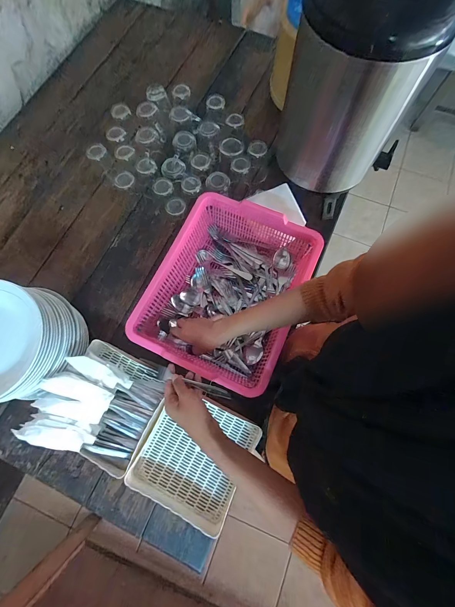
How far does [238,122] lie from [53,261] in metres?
0.65

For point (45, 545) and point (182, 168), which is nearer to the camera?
point (182, 168)

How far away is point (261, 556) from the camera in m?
1.16

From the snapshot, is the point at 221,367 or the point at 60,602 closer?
the point at 221,367

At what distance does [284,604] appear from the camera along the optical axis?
105.5 centimetres

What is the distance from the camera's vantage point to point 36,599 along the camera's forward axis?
75.5 centimetres

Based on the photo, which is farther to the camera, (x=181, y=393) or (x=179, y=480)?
(x=179, y=480)

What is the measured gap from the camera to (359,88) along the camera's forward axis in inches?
17.47

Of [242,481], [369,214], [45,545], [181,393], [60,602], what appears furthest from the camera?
[369,214]

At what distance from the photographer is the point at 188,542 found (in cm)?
54.8

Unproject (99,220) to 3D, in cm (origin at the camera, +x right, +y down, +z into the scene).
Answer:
(-36.3, -23.4, 75.3)

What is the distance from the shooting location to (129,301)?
68.5 cm

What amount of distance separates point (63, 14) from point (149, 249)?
0.91m

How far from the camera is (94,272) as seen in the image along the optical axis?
69.7 centimetres

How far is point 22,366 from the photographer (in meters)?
0.49

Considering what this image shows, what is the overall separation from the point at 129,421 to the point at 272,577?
1085 millimetres

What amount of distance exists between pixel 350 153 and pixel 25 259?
2.806 ft

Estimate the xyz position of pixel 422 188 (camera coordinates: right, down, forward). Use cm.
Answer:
(120.3, -70.8, 164.1)

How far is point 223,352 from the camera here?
1.992 ft

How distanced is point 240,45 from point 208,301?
0.94 meters

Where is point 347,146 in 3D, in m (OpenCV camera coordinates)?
(0.252, -0.329, 0.558)

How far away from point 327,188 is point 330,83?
0.23 m

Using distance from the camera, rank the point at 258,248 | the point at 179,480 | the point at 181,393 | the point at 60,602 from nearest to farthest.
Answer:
the point at 181,393 < the point at 179,480 < the point at 258,248 < the point at 60,602
